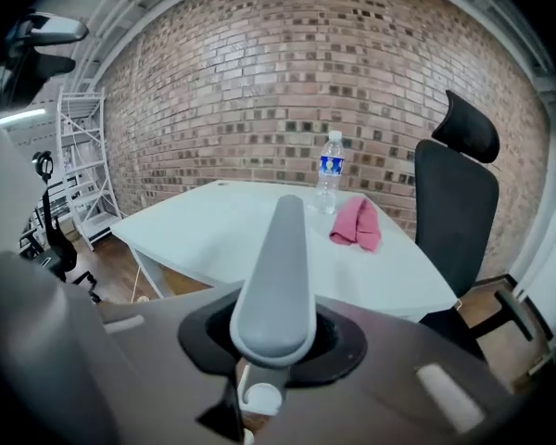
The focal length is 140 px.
Which sits in front relative to the camera, point 322,204 or point 218,114?
point 322,204
What's the 3D distance point 218,114 to point 322,204?
0.712 m
For this image, is point 332,100 less than 0.3 m away from the camera? Yes or no?
no
